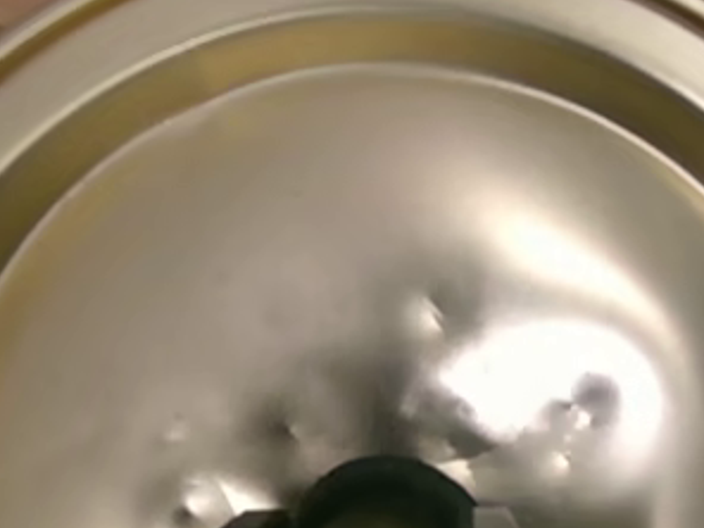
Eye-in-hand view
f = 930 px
- Can you tell how far the spot at (579,236) is from the camera, in centimeters?
- Approximately 13.3 cm.
- Can you tell how far the spot at (602,336) is from the camera, in centimeters?
- Approximately 13.5 cm.
- Can you tell how far the spot at (514,136) is from the camera, in centimeters?
- Approximately 13.1 cm.
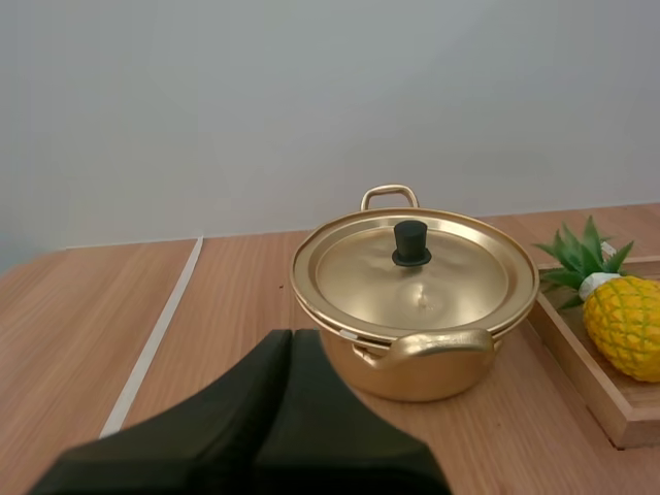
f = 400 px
- Can you tell how far the spot at (77,299) is from the camera, in centimeters?
- Approximately 39.5 cm.
- Can you tell how far the spot at (564,278) is from the camera, in centimeters?
- Approximately 30.0 cm.
- Can you tell how far the spot at (163,206) is from the camera, in centimeters?
- Approximately 47.0 cm.
